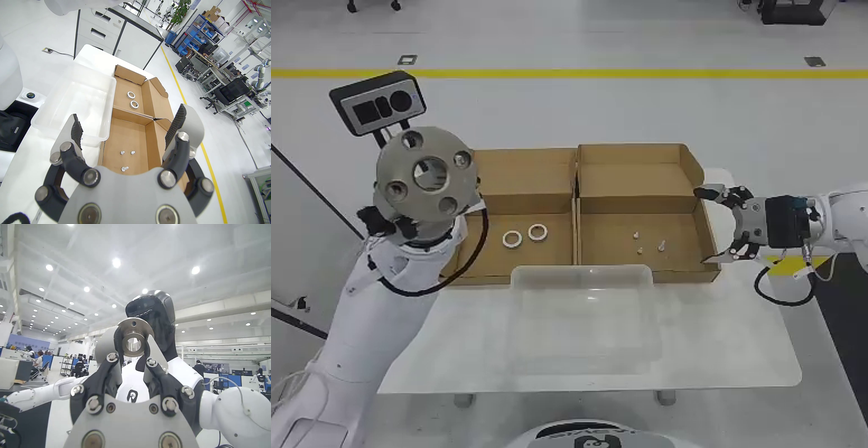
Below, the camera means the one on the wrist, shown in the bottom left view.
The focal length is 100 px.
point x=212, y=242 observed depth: 352.3 cm
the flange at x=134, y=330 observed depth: 13.4 cm
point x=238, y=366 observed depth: 636.3 cm
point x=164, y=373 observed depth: 8.2 cm
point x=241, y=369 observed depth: 625.2 cm
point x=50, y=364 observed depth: 469.7 cm
